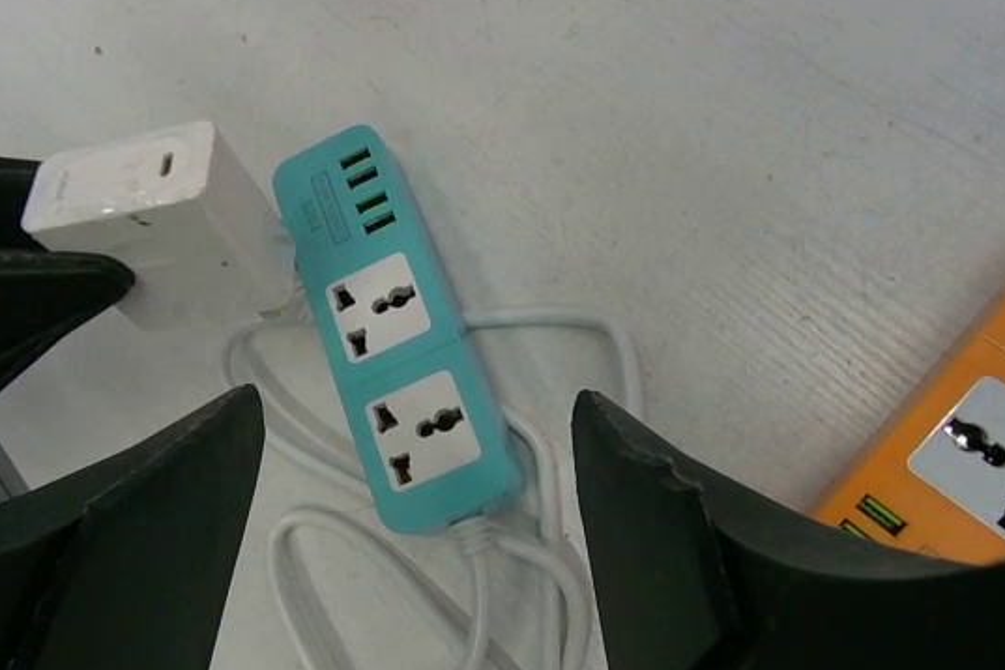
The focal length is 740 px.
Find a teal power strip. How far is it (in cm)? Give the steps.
Location: (422, 410)
Edges: (329, 352), (458, 307)
Apparent size = √((458 - 329)² + (352 - 307)²) = 137 px
Physical size ≈ 5.1 cm
Depth = focal length × physical size / apparent size = 740 × 5.1 / 137 = 27.5 cm
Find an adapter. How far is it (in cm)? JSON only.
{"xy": [165, 203], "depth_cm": 18.7}
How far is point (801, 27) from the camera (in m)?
0.258
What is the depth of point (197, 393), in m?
0.358
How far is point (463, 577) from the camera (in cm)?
29.1
